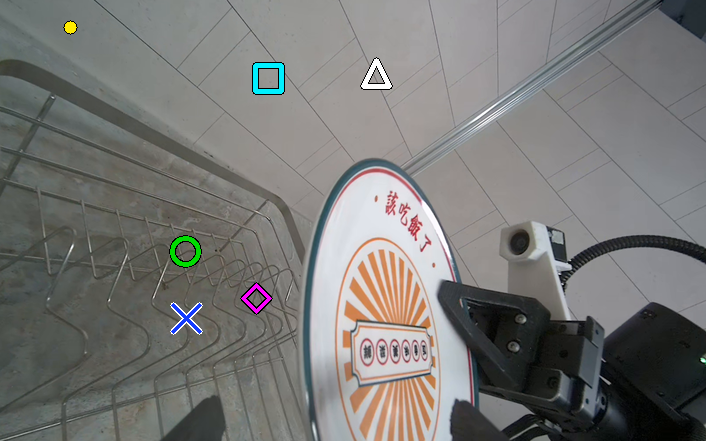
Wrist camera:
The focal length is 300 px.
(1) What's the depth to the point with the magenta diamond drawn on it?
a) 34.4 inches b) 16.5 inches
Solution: b) 16.5 inches
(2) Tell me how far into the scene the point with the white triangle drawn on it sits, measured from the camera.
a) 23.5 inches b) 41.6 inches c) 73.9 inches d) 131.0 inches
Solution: a) 23.5 inches
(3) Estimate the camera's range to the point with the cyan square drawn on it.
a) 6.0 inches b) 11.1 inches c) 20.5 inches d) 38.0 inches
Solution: c) 20.5 inches
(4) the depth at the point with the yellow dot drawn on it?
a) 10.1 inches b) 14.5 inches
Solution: b) 14.5 inches
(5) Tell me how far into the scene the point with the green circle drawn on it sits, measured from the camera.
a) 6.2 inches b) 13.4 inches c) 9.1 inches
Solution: b) 13.4 inches
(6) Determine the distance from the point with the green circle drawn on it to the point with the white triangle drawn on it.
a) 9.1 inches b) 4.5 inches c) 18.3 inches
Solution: c) 18.3 inches
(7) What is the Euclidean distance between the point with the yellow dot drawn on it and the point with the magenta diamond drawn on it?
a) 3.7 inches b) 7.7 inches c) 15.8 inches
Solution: c) 15.8 inches
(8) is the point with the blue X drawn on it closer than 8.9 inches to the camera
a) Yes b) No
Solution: b) No
